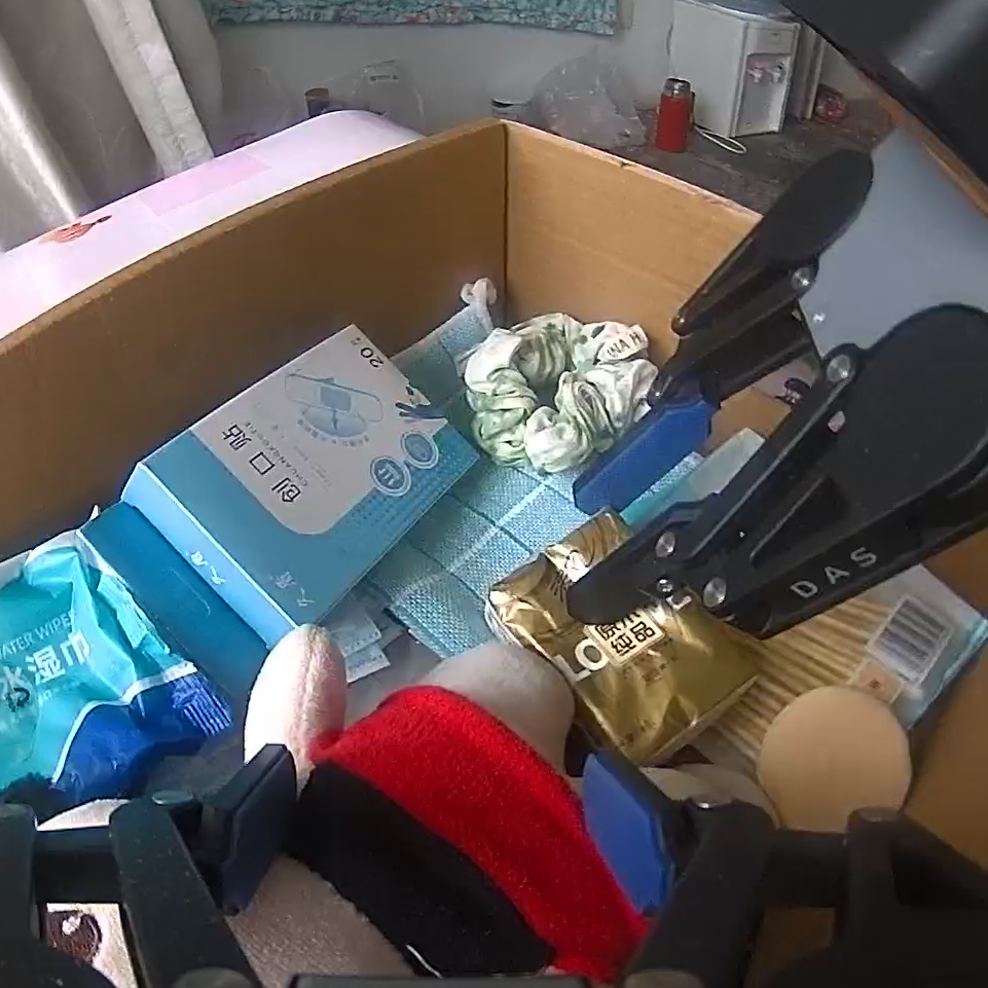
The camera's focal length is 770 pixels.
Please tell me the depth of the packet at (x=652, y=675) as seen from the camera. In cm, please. 20.4 centimeters
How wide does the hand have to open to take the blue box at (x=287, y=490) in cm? 7.0 centimeters
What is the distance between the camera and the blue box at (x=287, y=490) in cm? 23.3 centimeters
